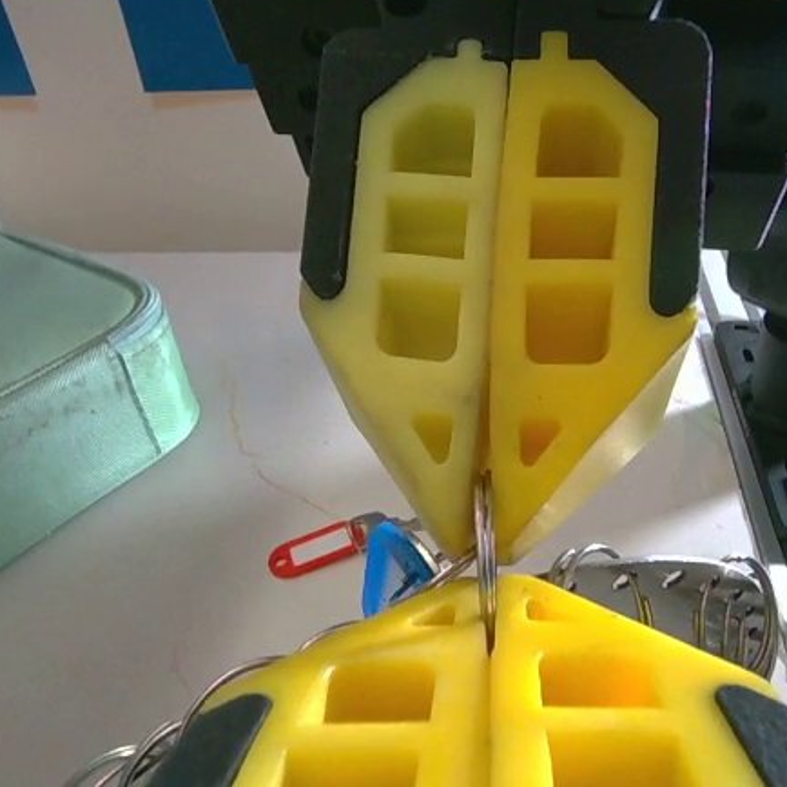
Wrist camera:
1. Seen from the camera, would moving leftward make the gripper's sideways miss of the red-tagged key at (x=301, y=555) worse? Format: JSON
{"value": "no"}
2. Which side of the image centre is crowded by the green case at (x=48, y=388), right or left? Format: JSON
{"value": "left"}
